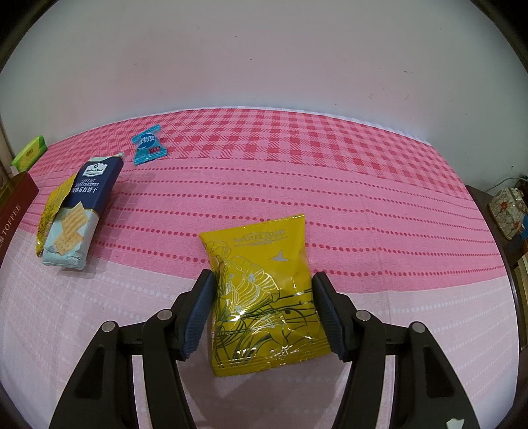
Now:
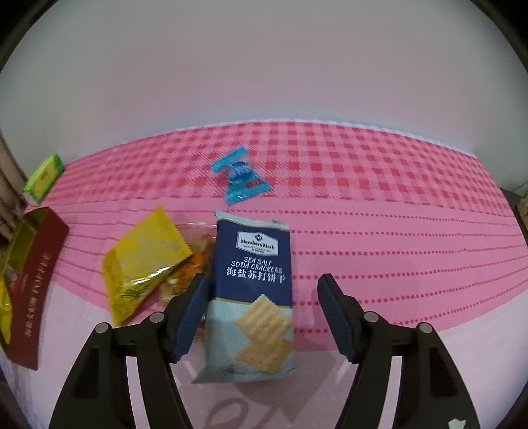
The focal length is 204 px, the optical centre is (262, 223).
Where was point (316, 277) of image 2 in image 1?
[165, 212]
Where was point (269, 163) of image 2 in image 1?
[178, 137]
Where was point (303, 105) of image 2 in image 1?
[230, 93]
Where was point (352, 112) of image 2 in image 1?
[276, 97]
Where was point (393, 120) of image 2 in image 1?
[322, 103]
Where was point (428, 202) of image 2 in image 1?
[326, 165]
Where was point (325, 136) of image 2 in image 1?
[240, 117]
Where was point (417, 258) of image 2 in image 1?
[281, 208]
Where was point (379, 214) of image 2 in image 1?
[252, 170]
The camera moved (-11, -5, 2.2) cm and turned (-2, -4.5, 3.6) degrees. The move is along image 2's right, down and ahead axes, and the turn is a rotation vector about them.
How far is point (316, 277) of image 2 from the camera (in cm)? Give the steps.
Match in image 1: (165, 212)
Lens distortion: too large to triangulate
Depth: about 14.3 cm
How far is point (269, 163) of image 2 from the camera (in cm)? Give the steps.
Match in image 1: (178, 137)
Lens distortion: too large to triangulate
Depth: about 22.6 cm
